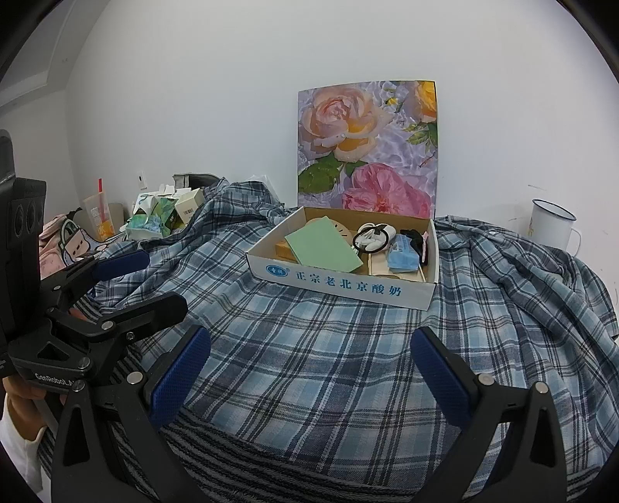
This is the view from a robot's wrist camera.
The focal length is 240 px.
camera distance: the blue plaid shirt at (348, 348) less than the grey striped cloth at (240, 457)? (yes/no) no
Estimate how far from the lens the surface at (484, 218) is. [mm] The depth is 409 mm.
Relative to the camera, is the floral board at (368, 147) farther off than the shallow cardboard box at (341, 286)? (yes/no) yes
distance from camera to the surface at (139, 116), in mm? 689 mm or so.
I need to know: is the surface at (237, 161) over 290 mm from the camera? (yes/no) yes
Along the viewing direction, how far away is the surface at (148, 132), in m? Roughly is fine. The surface at (148, 132) sits about 0.71 m away.
